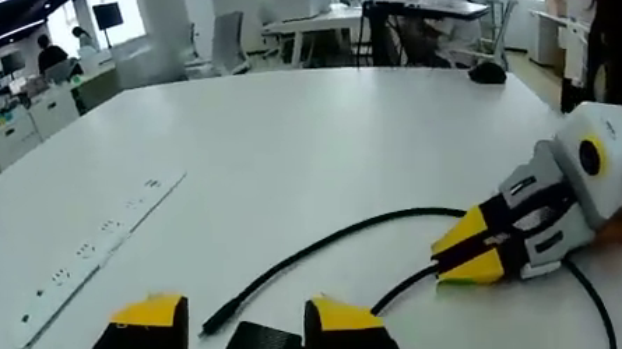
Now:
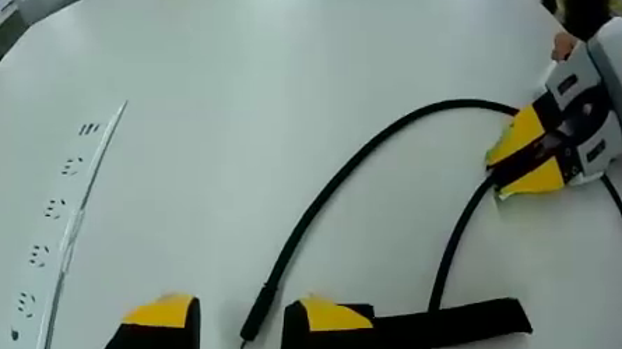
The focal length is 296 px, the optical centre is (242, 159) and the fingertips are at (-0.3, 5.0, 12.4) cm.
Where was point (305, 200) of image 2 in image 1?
[281, 259]
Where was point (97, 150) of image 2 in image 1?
[155, 198]
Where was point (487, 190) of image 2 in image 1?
[424, 276]
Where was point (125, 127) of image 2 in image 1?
[180, 190]
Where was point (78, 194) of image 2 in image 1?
[132, 222]
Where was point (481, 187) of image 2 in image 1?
[418, 274]
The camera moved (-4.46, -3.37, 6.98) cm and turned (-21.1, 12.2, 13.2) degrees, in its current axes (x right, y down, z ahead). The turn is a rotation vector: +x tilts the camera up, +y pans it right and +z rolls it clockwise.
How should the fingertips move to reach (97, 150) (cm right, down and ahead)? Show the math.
Same point in image 1: (155, 198)
Lens distortion: too large to triangulate
Depth by eye ≈ 24.0 cm
Right of the camera ≈ -13.0 cm
Down from the camera ≈ -0.8 cm
From the fingertips = (right, down, depth) - fingertips = (-13.0, -0.8, 24.0) - (-0.3, 5.0, 12.4) = (-12.7, -5.8, 11.6) cm
Is that point where the fingertips would close? no
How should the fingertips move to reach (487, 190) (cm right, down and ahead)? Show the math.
Same point in image 1: (424, 276)
Lens distortion: too large to triangulate
Depth by eye ≈ 12.9 cm
Right of the camera ≈ 14.4 cm
Down from the camera ≈ 1.8 cm
From the fingertips = (right, down, depth) - fingertips = (14.4, 1.8, 12.9) - (-0.3, 5.0, 12.4) = (14.7, -3.2, 0.5) cm
Is that point where the fingertips would close? no
